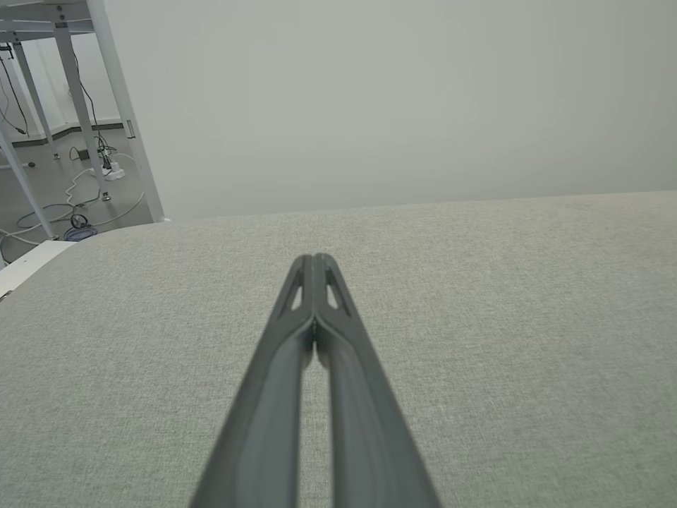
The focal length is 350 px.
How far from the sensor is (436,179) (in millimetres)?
736

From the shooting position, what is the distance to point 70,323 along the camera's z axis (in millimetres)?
291

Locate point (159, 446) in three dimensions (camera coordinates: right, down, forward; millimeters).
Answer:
(-111, 120, 203)

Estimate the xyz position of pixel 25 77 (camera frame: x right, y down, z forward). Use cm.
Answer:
(-180.5, -102.6, 170.0)

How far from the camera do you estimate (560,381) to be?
9.53 inches

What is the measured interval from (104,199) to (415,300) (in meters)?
1.67

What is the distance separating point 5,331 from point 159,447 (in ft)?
0.75

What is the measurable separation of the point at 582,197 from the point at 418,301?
372 mm

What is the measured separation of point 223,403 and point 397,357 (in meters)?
0.13

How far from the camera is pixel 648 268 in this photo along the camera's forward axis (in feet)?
1.12

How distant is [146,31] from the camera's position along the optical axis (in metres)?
0.53

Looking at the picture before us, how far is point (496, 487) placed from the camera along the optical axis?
0.19 m

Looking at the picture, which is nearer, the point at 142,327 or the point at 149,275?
the point at 142,327

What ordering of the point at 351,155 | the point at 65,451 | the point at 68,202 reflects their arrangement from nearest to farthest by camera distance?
1. the point at 65,451
2. the point at 351,155
3. the point at 68,202

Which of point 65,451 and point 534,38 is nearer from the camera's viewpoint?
point 65,451

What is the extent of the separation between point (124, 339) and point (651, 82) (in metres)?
0.94

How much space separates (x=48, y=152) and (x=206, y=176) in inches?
93.87

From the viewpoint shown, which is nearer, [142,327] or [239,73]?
[142,327]

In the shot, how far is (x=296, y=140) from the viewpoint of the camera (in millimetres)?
662

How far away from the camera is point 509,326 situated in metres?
0.28

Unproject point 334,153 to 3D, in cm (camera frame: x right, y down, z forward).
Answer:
(-0.8, -20.3, 68.4)

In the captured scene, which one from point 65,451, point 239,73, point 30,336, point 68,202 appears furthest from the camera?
point 68,202

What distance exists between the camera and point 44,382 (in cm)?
23.7
